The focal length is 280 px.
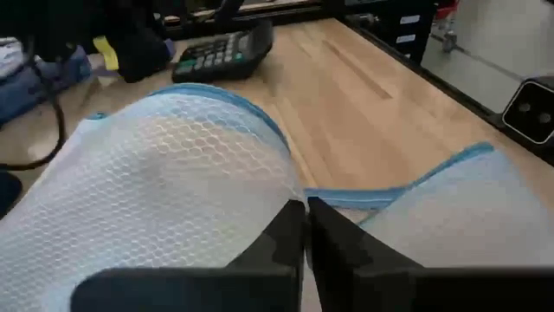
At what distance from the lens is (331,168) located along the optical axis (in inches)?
9.98

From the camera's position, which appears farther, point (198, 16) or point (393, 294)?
point (198, 16)

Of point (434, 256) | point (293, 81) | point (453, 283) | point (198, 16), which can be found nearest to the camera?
point (453, 283)

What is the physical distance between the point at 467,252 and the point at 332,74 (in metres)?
0.284

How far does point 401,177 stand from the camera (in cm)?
24.1

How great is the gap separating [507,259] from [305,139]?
182 mm

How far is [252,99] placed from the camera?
35.2 centimetres

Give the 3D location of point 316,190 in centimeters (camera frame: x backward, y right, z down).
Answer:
(-23.5, 3.1, 2.6)

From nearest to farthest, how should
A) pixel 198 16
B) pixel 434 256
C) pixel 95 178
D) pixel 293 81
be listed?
pixel 95 178 → pixel 434 256 → pixel 293 81 → pixel 198 16

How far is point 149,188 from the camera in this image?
0.399 ft

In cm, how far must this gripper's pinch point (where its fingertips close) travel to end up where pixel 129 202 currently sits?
7.6

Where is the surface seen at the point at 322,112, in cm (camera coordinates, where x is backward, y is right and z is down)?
(-32.3, 4.9, -5.4)

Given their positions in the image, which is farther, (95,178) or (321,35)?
(321,35)

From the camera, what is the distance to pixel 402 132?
287 millimetres

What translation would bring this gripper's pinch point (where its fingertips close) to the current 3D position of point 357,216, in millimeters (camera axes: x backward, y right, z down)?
(-104, 50, 25)

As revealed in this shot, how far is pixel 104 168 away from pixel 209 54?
1.050 feet

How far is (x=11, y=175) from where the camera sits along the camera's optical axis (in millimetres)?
256

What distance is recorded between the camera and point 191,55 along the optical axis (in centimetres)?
41.2

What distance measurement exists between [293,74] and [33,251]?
0.344 metres

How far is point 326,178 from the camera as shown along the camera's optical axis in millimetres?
245

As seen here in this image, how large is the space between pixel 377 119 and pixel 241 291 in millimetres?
300

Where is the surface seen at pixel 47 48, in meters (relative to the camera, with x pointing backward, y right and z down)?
(-0.289, -0.242, -0.114)

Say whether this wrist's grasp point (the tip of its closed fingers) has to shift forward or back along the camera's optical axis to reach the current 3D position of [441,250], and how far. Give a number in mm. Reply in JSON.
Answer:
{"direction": "forward", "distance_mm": 67}

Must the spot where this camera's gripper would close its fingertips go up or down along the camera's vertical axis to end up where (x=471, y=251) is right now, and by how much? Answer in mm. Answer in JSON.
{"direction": "down", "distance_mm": 40}

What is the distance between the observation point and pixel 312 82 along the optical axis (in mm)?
376

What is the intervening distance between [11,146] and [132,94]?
14.0cm

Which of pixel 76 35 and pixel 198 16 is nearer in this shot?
pixel 76 35
